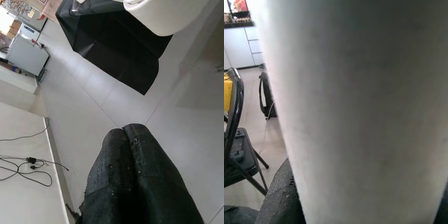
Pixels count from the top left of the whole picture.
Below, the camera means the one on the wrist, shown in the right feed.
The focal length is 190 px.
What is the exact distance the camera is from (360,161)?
5.4cm

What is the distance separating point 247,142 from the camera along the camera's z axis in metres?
0.931

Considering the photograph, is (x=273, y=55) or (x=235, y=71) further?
(x=235, y=71)

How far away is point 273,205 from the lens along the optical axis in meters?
0.065

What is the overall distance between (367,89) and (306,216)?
0.163 ft

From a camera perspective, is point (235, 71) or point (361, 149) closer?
point (361, 149)

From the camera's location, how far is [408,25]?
39 mm

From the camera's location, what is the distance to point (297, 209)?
0.066 meters

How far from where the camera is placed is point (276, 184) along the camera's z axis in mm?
71

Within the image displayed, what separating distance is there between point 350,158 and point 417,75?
0.094 ft

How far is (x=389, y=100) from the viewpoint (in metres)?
0.048

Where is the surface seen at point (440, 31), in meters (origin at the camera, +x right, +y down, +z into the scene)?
(0.022, -0.017, 0.040)

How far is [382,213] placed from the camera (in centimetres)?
6.1

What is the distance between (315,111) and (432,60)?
0.105 feet

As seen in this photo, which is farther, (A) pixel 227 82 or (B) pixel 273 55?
(A) pixel 227 82

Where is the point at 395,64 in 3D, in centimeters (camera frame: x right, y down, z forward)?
(1.4, -1.1, 4.4)

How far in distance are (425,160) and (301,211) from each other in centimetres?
4.5

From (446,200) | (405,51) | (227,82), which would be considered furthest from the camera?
(227,82)

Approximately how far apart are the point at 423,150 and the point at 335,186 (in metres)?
0.027

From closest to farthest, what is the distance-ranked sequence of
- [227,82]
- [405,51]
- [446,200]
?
[405,51]
[446,200]
[227,82]

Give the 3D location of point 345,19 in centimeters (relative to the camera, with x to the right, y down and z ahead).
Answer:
(0.2, -2.0, 4.0)

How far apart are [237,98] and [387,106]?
769 mm

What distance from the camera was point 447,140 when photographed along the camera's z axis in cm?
5.3
